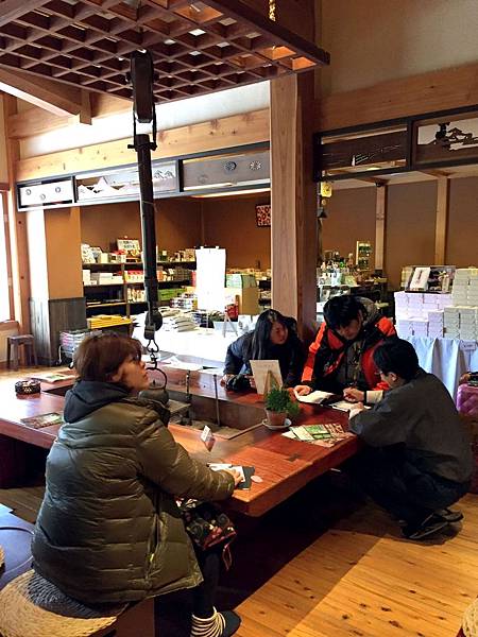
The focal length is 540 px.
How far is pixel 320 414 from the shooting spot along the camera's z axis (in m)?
2.80

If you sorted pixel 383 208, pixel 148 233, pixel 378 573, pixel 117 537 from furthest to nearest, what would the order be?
pixel 383 208 → pixel 378 573 → pixel 148 233 → pixel 117 537

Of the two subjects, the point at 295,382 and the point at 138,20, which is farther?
the point at 295,382

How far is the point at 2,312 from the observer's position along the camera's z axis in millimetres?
7461

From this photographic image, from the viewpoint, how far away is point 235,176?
4.41 m

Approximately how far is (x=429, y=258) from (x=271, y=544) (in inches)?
288

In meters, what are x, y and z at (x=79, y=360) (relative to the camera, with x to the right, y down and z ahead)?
(-0.54, 0.14, 1.81)

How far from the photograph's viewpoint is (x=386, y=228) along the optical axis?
933cm

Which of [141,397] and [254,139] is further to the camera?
[254,139]

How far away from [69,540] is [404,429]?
1.59m

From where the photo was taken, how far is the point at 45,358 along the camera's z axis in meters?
7.30

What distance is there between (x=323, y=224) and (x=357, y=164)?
621 cm

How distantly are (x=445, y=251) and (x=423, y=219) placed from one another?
695 mm

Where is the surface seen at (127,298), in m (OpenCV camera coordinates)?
(-1.81, -0.32, 8.77)

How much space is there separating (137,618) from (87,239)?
7.90 meters

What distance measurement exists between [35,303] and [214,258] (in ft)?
11.3

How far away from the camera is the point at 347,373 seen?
10.9 feet

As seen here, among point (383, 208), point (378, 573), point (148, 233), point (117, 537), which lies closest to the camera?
point (117, 537)

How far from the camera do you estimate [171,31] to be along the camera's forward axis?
6.49 feet

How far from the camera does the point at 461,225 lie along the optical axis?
8562 mm

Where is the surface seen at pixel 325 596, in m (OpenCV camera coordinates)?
(0.37, 1.20, 2.32)

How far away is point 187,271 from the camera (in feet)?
32.3

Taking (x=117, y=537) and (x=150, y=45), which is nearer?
(x=117, y=537)
